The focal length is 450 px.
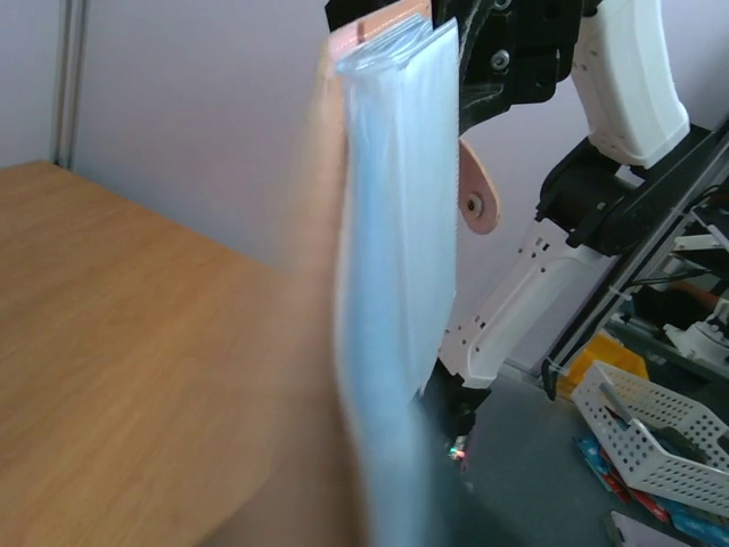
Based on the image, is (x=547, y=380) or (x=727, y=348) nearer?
(x=547, y=380)

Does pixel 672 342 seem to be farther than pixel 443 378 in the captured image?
Yes

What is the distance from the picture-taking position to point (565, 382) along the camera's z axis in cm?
83.2

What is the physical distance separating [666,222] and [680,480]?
0.377 meters

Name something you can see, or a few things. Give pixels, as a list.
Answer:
- card holder (393, 262)

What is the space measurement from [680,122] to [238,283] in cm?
61.5

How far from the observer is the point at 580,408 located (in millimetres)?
777

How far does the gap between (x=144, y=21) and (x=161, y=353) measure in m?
0.545

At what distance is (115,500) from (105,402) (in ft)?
0.366

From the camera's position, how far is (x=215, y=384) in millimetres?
549

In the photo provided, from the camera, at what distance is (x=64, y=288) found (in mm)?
578

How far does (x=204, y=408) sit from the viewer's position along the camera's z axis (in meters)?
0.514

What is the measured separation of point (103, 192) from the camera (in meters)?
0.802

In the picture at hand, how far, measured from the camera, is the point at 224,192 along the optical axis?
814mm

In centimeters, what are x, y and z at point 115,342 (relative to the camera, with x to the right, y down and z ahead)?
(-30.0, 8.8, 54.1)

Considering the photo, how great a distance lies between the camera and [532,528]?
0.551 meters

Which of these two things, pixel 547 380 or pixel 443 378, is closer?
pixel 443 378

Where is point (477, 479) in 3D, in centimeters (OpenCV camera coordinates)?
(15.4, 27.5, 58.4)
